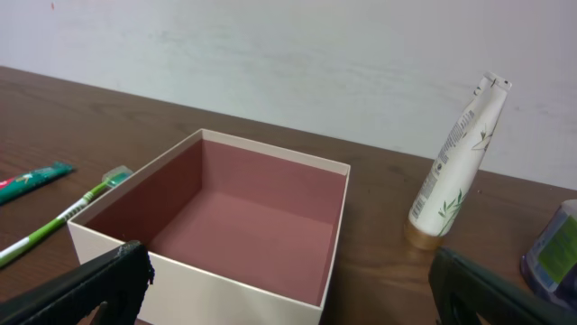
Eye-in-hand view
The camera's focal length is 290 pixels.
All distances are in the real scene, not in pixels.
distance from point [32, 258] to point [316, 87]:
19 inches
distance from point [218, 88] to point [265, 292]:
20 inches
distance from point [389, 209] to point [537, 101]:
13 inches
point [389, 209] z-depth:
17 inches
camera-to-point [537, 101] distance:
19 inches
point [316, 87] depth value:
22 inches
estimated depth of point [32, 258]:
11 inches
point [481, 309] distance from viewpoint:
3 inches
